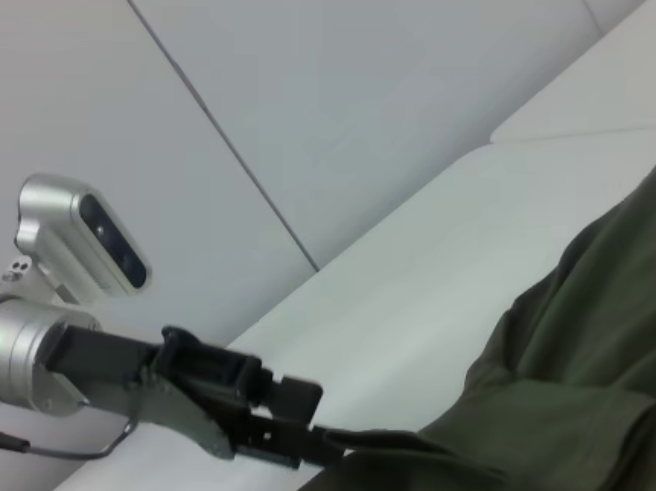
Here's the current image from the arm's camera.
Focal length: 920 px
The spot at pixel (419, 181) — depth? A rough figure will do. 91 cm
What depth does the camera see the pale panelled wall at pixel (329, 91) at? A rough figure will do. 87 cm
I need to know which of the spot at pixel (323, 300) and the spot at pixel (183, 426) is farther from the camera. The spot at pixel (323, 300)
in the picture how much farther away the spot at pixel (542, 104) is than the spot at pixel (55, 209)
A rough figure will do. 37 cm
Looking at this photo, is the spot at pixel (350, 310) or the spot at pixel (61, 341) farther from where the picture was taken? The spot at pixel (350, 310)
